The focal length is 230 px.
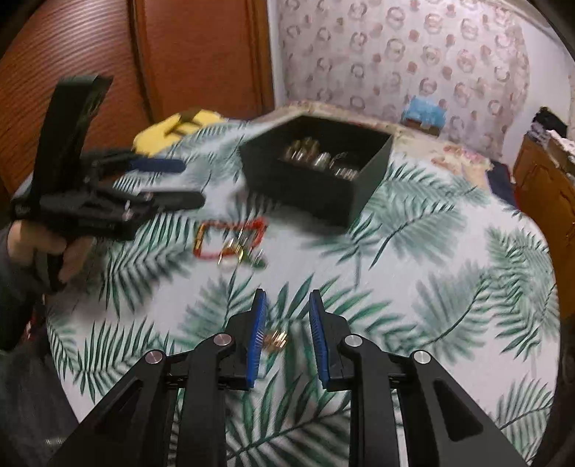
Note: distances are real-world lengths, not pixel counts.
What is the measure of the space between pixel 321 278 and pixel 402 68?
207.6 cm

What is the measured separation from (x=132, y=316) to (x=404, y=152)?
1124mm

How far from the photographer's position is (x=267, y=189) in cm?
23.2

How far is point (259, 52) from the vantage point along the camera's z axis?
41.02 inches

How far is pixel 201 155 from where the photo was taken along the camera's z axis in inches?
13.37

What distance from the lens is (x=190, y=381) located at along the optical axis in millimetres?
51

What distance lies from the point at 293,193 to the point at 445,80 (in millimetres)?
2038

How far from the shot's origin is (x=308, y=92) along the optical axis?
1.942 m

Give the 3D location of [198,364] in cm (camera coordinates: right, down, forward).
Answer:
(-2.8, 4.1, 5.9)

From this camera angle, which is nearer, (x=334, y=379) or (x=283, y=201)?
(x=334, y=379)

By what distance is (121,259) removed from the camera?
0.197 metres

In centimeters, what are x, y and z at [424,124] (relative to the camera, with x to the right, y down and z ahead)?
(110.0, -88.9, 142.8)

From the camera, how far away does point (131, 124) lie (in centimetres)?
68.6

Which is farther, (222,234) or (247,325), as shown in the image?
(222,234)

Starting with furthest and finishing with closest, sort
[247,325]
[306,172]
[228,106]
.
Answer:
[228,106] → [306,172] → [247,325]

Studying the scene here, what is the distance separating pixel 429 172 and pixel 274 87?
2263 millimetres

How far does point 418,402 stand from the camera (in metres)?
0.048

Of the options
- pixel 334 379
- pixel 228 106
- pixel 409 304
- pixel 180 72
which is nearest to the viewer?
pixel 334 379

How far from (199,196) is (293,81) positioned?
231.5cm

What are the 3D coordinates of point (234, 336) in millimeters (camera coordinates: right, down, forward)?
(-20, 39, 78)

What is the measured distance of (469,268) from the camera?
0.520 ft

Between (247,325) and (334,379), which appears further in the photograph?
(247,325)

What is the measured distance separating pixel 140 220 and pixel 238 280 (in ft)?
0.288
